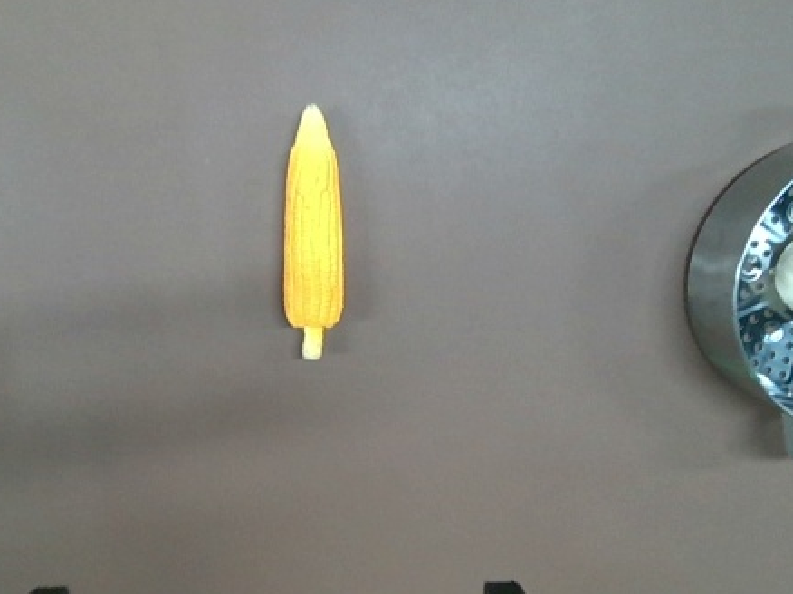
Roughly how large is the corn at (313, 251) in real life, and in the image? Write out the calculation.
Actual span: about 20.9 cm
Edge pixels: (313, 105), (313, 359)
Span in the image = 359 - 105 = 254 px
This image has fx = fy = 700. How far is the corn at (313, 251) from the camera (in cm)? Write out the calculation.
Distance = focal length * actual span / span in the image = 700 * 20.9 / 254 = 57.6 cm
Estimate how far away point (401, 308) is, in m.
0.620
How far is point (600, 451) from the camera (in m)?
0.642
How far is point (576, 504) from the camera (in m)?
0.654
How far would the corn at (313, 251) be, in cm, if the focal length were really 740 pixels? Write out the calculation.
Distance = focal length * actual span / span in the image = 740 * 20.9 / 254 = 60.9 cm
